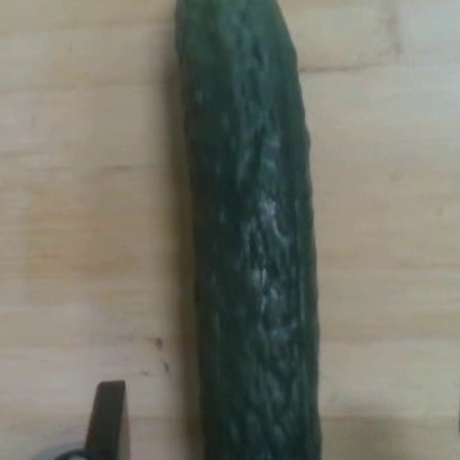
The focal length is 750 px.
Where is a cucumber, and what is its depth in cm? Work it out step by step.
Position in the image: (248, 140)
Endpoints: (195, 248), (314, 240)
Size in the image = sqrt((314 - 195)**2 + (248 - 240)**2) = 119 px
Physical size ~ 3.5 cm
Depth = focal length * physical size / size in the image = 750 * 3.5 / 119 = 22.1 cm
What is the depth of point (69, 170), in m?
0.268
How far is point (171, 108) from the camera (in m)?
0.267
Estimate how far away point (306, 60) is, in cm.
26.3
